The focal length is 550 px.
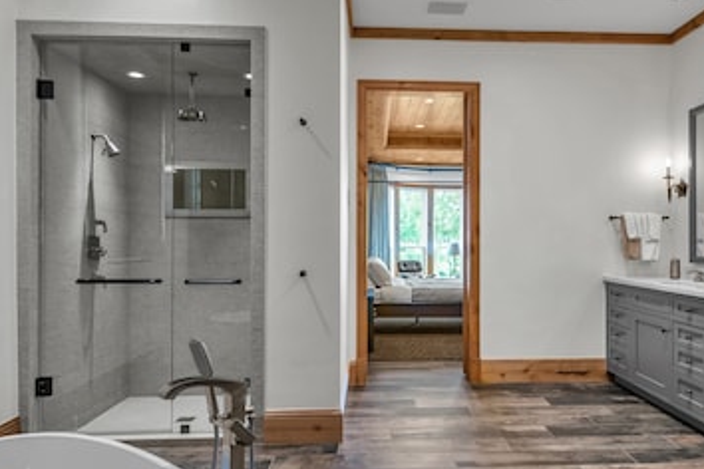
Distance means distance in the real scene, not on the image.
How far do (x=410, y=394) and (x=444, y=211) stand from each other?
6.54 metres

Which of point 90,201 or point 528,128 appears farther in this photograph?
point 528,128

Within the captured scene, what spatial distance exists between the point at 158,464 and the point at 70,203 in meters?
2.19

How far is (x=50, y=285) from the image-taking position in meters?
3.27

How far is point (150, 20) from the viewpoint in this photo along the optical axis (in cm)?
316

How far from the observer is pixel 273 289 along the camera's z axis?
123 inches

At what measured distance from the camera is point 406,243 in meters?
10.3

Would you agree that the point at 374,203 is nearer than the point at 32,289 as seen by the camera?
No

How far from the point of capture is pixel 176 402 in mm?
3384

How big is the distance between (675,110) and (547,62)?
1.12 m

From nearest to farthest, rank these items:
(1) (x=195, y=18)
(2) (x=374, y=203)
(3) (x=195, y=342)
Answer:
(3) (x=195, y=342) → (1) (x=195, y=18) → (2) (x=374, y=203)

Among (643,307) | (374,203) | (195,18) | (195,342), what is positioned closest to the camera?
(195,342)

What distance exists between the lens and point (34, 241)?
3180 mm

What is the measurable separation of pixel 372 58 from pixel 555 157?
1707 millimetres

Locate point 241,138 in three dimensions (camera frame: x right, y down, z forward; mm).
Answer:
(-634, -572, 3278)

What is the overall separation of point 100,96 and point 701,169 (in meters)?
4.18

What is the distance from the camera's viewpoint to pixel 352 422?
3.47 m

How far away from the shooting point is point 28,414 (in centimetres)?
320

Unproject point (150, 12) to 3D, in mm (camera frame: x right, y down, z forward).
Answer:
(-1116, -1248, 3152)

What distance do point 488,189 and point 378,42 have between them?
4.91ft

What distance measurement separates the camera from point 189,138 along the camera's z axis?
11.0ft

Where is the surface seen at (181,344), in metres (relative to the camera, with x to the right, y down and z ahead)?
(-1.01, 0.66, 3.42)

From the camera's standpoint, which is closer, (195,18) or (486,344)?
(195,18)
